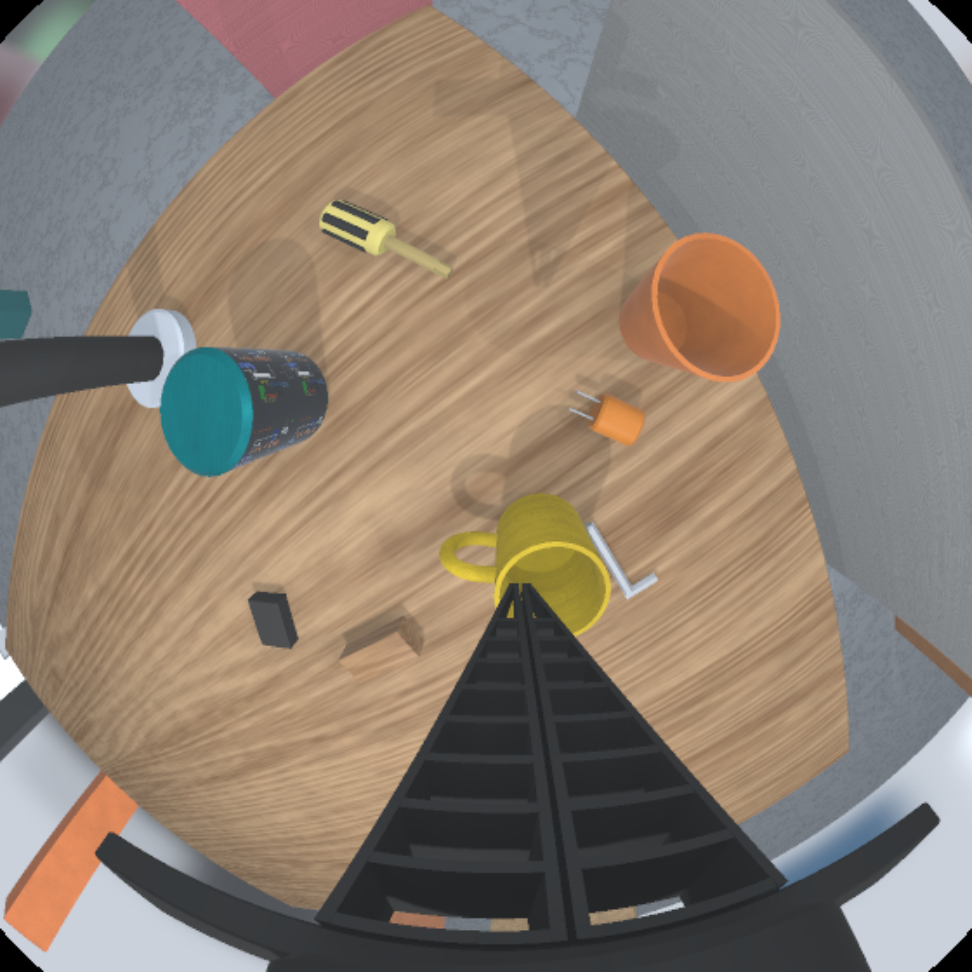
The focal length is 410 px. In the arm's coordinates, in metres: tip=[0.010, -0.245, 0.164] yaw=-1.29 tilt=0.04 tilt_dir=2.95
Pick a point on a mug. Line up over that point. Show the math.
Mug: pixel (542, 568)
Spot straight below the gripper: (510, 474)
Offset right in the image ≈ 0.027 m
Offset up in the image ≈ -0.075 m
Image right, in the arm's axes = (cos(yaw), sin(yaw)) = (cos(-1.29), sin(-1.29)) = (0.277, -0.961)
Image up, in the arm's axes = (-sin(yaw), cos(yaw)) = (0.961, 0.277)
Move = offset right × image right + offset up × image up = 0.027 × (0.277, -0.961) + (-0.075) × (0.961, 0.277) = (-0.065, -0.047) m
New position = tip + move = (0.010, -0.245) + (-0.065, -0.047) = (-0.055, -0.292) m
Length of the move = √((-0.065)² + (-0.047)²) = 0.080 m
Already lined up (within 0.02 m)? 0.080 ≥ 0.02, so no
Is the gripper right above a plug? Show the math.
Plug: pixel (615, 419)
Spot straight below the gripper: (510, 474)
Offset right in the image ≈ 0.068 m
Offset up in the image ≈ 0.046 m
Image right, in the arm's axes = (cos(yaw), sin(yaw)) = (cos(-1.29), sin(-1.29)) = (0.277, -0.961)
Image up, in the arm's axes = (-sin(yaw), cos(yaw)) = (0.961, 0.277)
Move = offset right × image right + offset up × image up = 0.068 × (0.277, -0.961) + 0.046 × (0.961, 0.277) = (0.063, -0.053) m
New position = tip + move = (0.010, -0.245) + (0.063, -0.053) = (0.073, -0.298) m
Length of the move = √(0.063² + (-0.053)²) = 0.082 m
Lined up (within 0.02 m)? 0.082 ≥ 0.02, so no
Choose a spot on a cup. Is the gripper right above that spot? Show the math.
Cup: pixel (703, 309)
Spot straight below the gripper: (510, 474)
Offset right in the image ≈ 0.130 m
Offset up in the image ≈ 0.127 m
Image right, in the arm's axes = (cos(yaw), sin(yaw)) = (cos(-1.29), sin(-1.29)) = (0.277, -0.961)
Image up, in the arm's axes = (-sin(yaw), cos(yaw)) = (0.961, 0.277)
Move = offset right × image right + offset up × image up = 0.130 × (0.277, -0.961) + 0.127 × (0.961, 0.277) = (0.158, -0.090) m
New position = tip + move = (0.010, -0.245) + (0.158, -0.090) = (0.168, -0.335) m
Length of the move = √(0.158² + (-0.090)²) = 0.182 m
Lined up (within 0.02 m)? 0.182 ≥ 0.02, so no
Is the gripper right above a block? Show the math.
Block: pixel (382, 650)
Spot straight below the gripper: (510, 474)
Offset right in the image ≈ -0.103 m
Offset up in the image ≈ -0.146 m
Image right, in the arm's axes = (cos(yaw), sin(yaw)) = (cos(-1.29), sin(-1.29)) = (0.277, -0.961)
Image up, in the arm's axes = (-sin(yaw), cos(yaw)) = (0.961, 0.277)
Move = offset right × image right + offset up × image up = -0.103 × (0.277, -0.961) + (-0.146) × (0.961, 0.277) = (-0.169, 0.059) m
New position = tip + move = (0.010, -0.245) + (-0.169, 0.059) = (-0.159, -0.186) m
Length of the move = √((-0.169)² + 0.059²) = 0.179 m
Lined up (within 0.02 m)? 0.179 ≥ 0.02, so no
